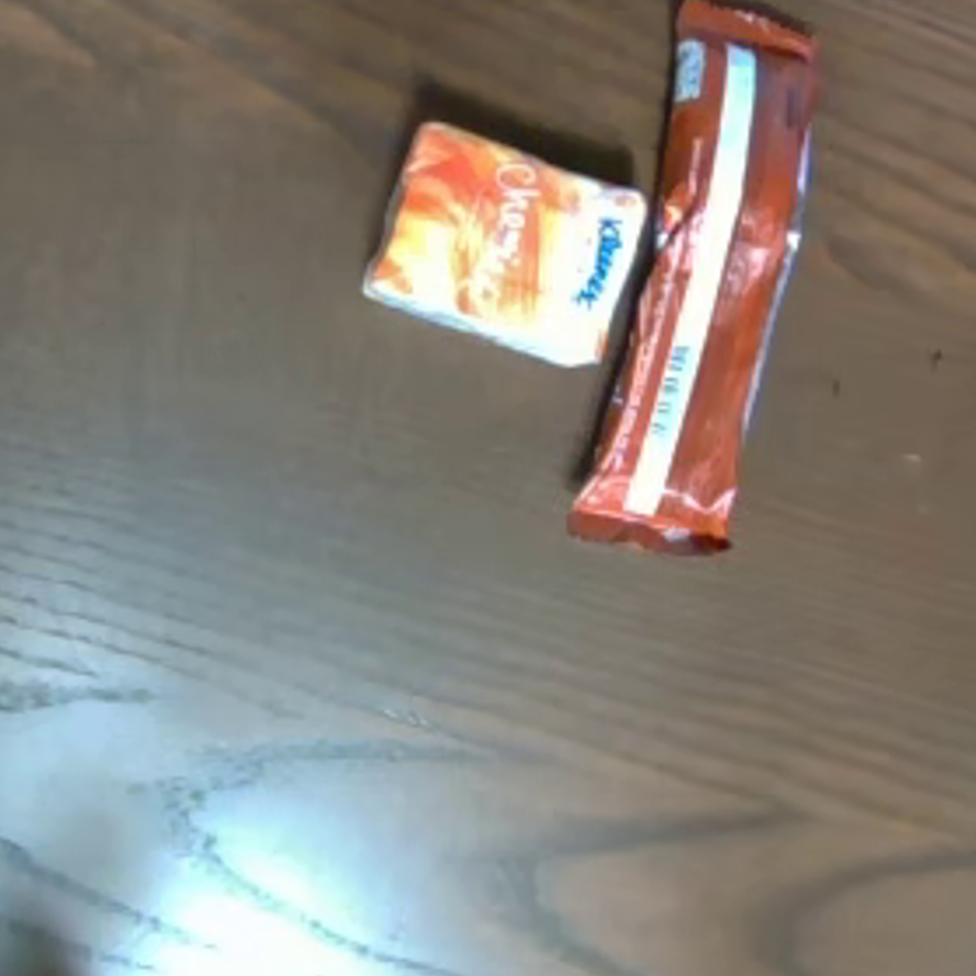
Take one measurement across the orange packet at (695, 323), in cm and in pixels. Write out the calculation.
Actual size ~ 17.3 cm
Endpoints: (648, 548), (762, 15)
Apparent size = sqrt((762 - 648)**2 + (548 - 15)**2) = 545 px
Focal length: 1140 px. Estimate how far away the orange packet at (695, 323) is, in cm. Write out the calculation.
Depth = focal length * actual size / apparent size = 1140 * 17.3 / 545 = 36.2 cm
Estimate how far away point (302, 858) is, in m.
0.367
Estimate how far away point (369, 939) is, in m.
0.372
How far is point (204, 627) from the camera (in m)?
0.358
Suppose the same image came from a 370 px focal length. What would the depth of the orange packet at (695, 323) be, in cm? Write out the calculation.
Depth = focal length * actual size / apparent size = 370 * 17.3 / 545 = 11.7 cm
